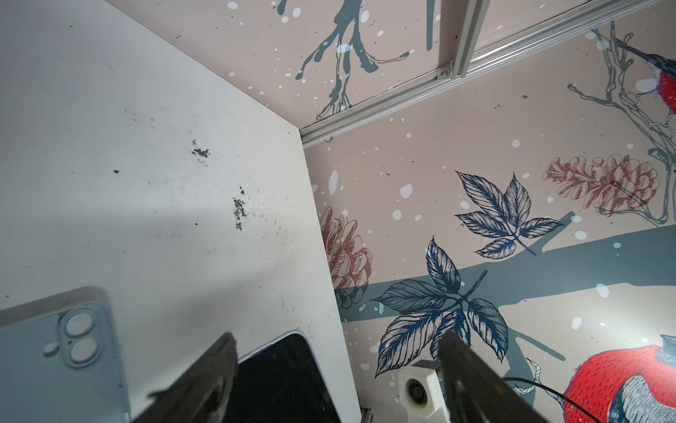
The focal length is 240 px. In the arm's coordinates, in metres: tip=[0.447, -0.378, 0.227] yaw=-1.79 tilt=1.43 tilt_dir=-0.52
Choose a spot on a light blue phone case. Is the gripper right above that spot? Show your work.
Light blue phone case: at (62, 382)
Where the gripper would land: (46, 391)
Error right in the image ~ 0.006 m
Error up in the image ~ 0.005 m
Image right, in the arm's axes = (cos(yaw), sin(yaw)) = (cos(-1.79), sin(-1.79)) = (-0.217, -0.976)
Image up, in the arm's axes = (-sin(yaw), cos(yaw)) = (0.976, -0.217)
Move = error right * image right + error up * image up = 0.006 * (-0.217, -0.976) + 0.005 * (0.976, -0.217) = (0.004, -0.007) m
Target = tip + move = (0.447, -0.378) + (0.004, -0.007) = (0.451, -0.385) m
Length of the move = sqrt(0.004**2 + (-0.007)**2) = 0.008 m
Lined up (within 0.02 m)? 0.008 < 0.02, so yes
